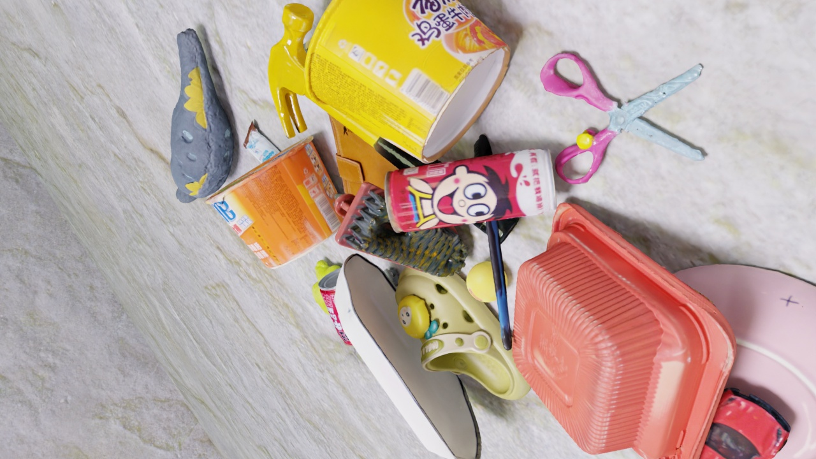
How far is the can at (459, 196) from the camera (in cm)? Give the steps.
Edge pixels: (385, 203), (553, 179)
Actual span across the line of sight ≈ 13.9 cm
Span in the image = √((553 - 385)² + (203 - 179)²) = 170 px
Focal length ≈ 580 px
Distance from the camera = focal length × actual span / span in the image = 580 × 13.9 / 170 = 47.4 cm
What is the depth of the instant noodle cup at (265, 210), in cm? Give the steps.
Edge pixels: (206, 202), (312, 136)
Actual span across the line of sight ≈ 15.4 cm
Span in the image = √((312 - 206)² + (202 - 136)²) = 125 px
Distance from the camera = focal length × actual span / span in the image = 580 × 15.4 / 125 = 71.5 cm
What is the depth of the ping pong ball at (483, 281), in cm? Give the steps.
Edge pixels: (485, 261), (485, 302)
Actual span across the line of sight ≈ 4.1 cm
Span in the image = 302 - 261 = 41 px
Distance from the camera = focal length × actual span / span in the image = 580 × 4.1 / 41 = 58.0 cm
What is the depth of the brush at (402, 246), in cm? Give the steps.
Edge pixels: (345, 214), (463, 266)
Actual span across the line of sight ≈ 12.7 cm
Span in the image = √((463 - 345)² + (266 - 214)²) = 129 px
Distance from the camera = focal length × actual span / span in the image = 580 × 12.7 / 129 = 57.1 cm
